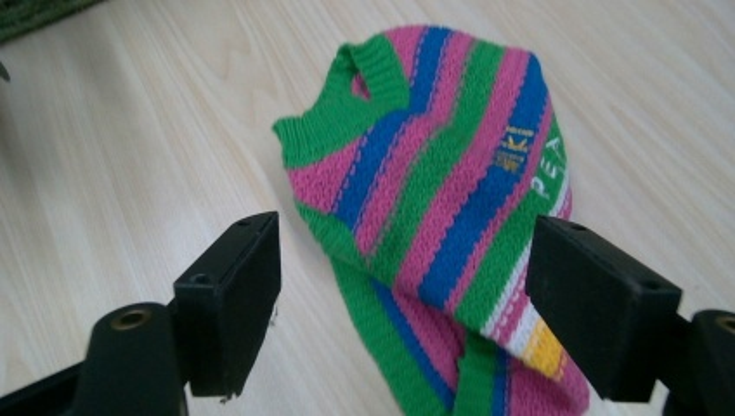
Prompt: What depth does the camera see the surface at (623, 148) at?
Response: Close to 0.209 m.

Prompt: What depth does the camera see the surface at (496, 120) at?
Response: Close to 0.191 m.

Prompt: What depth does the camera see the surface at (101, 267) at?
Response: Close to 0.209 m.

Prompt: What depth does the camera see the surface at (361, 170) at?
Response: Close to 0.167 m.

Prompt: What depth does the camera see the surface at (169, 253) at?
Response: Close to 0.209 m.

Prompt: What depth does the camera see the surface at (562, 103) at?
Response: Close to 0.219 m.

